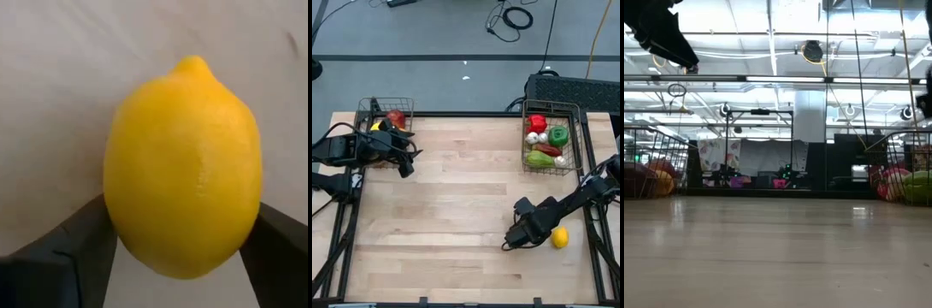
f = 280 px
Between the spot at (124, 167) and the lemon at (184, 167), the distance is 0.017 meters.
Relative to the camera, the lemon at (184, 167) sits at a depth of 0.071 meters.
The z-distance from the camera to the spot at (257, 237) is 0.084 meters.
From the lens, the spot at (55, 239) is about 0.066 meters away.
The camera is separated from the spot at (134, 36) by 0.122 meters.
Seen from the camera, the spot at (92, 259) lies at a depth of 0.068 meters.
